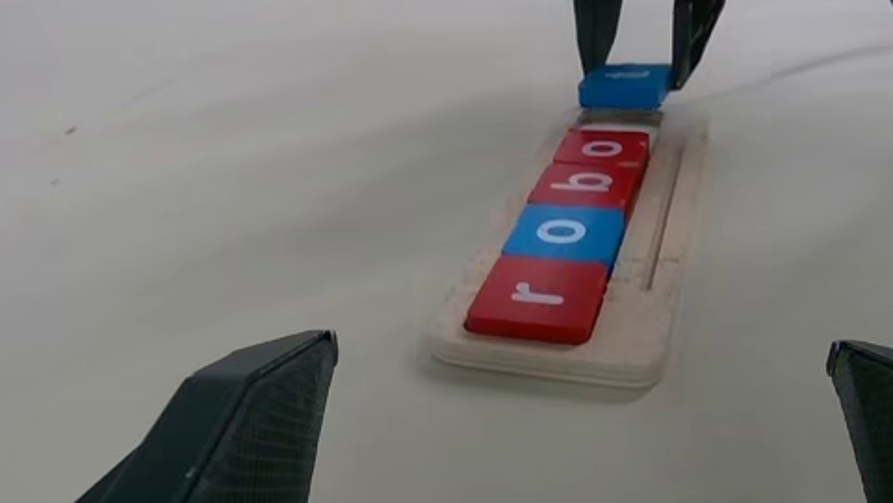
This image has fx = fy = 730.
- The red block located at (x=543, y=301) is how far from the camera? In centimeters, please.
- About 20.2 cm
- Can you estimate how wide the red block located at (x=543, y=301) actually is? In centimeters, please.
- About 3.5 cm
